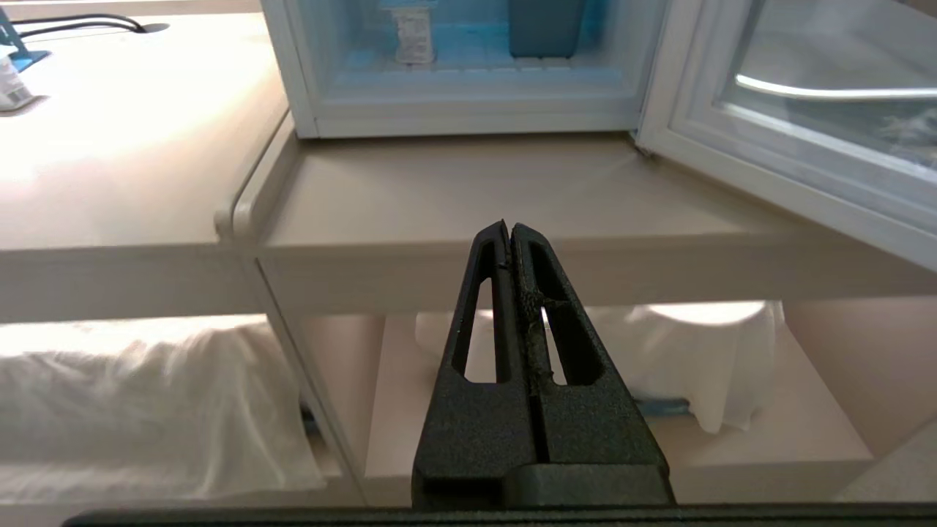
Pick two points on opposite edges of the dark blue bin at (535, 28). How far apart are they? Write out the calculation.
Actual span ≈ 7.6 cm
Endpoints: (509, 28), (580, 28)
Span in pixels = 580 − 509 = 71 px
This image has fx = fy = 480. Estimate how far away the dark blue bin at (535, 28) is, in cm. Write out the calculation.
Distance = focal length × actual span ÷ span in pixels = 480 × 7.6 ÷ 71 = 51.4 cm
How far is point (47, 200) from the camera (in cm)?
44.7
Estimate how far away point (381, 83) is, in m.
0.500
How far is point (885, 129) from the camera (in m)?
0.339
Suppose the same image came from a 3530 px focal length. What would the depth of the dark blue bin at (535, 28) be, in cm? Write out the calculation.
Distance = focal length × actual span ÷ span in pixels = 3530 × 7.6 ÷ 71 = 377.9 cm
